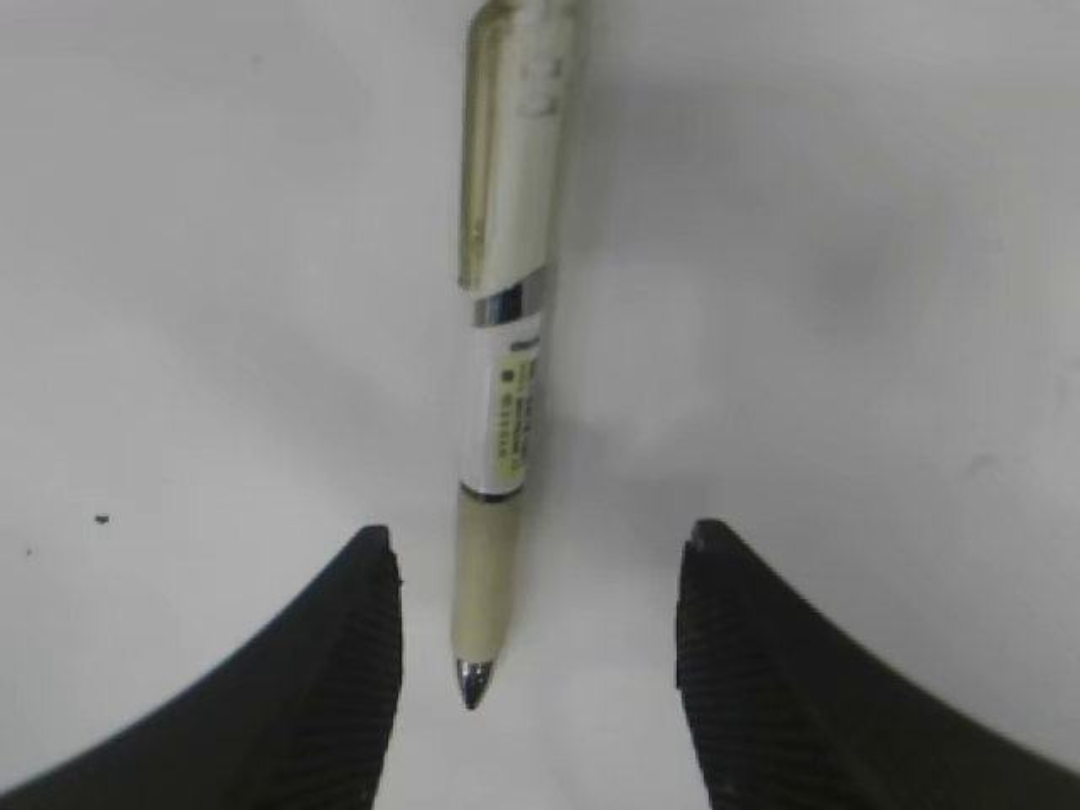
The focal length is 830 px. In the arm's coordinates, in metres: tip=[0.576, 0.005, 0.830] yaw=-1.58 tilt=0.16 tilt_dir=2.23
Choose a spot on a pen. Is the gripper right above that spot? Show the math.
Pen: at (523, 41)
Spot straight below the gripper: (555, 421)
Gap right in the image ≈ -0.006 m
Gap up in the image ≈ 0.064 m
Image right, in the arm's axes = (cos(yaw), sin(yaw)) = (cos(-1.58), sin(-1.58)) = (-0.009, -1.000)
Image up, in the arm's axes = (-sin(yaw), cos(yaw)) = (1.000, -0.009)
Move = gap right × image right + gap up × image up = -0.006 × (-0.009, -1.000) + 0.064 × (1.000, -0.009) = (0.064, 0.005) m
New position = tip + move = (0.576, 0.005) + (0.064, 0.005) = (0.640, 0.010) m
Distance to move = √(0.064² + 0.005²) = 0.064 m
Lined up (within 0.02 m)? 0.064 ≥ 0.02, so no
